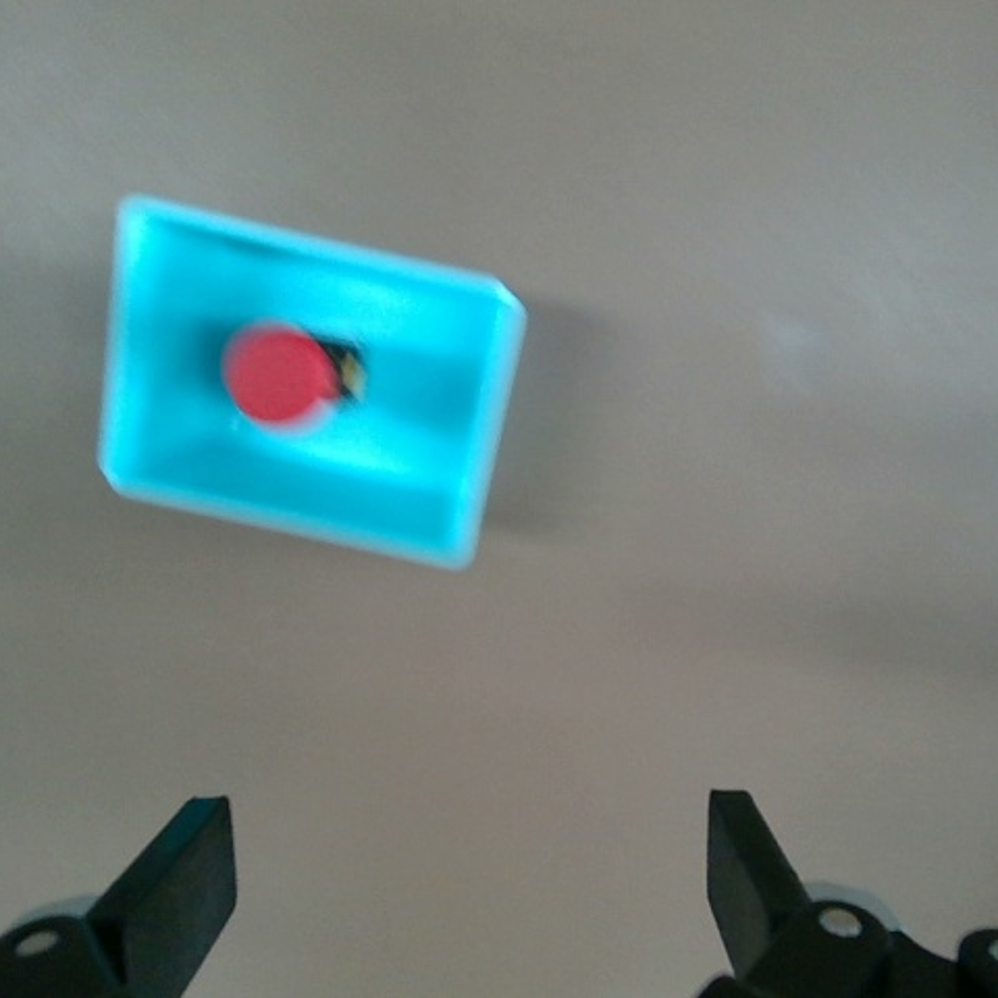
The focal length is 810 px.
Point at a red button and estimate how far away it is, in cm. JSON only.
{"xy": [281, 375], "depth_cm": 29.1}
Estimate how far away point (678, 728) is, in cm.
41.9
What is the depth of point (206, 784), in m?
0.427
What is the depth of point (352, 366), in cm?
33.0
